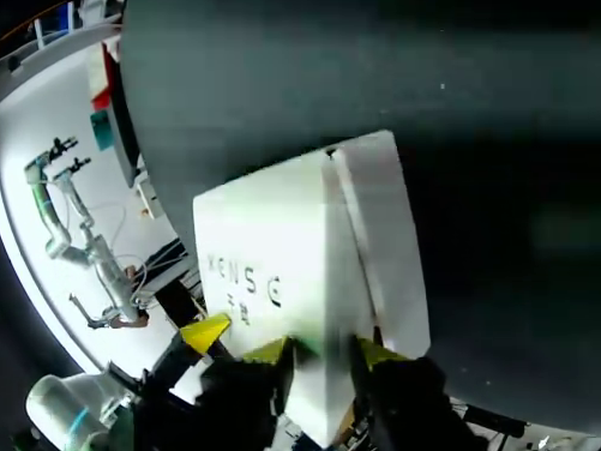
The estimated depth of the spot at pixel column 386, row 110 from the camera is 0.100 meters.
Comparing the spot at pixel column 232, row 194 and the spot at pixel column 152, row 200, the smaller distance from the camera belongs to the spot at pixel column 232, row 194.
The picture puts the spot at pixel column 124, row 188 at a depth of 2.442 meters.
The distance from the spot at pixel column 353, row 116 to the spot at pixel column 124, row 188 is 3.184 meters.
Compared with the spot at pixel column 353, row 116, the spot at pixel column 241, row 300 is farther from the lens by 0.045 meters.
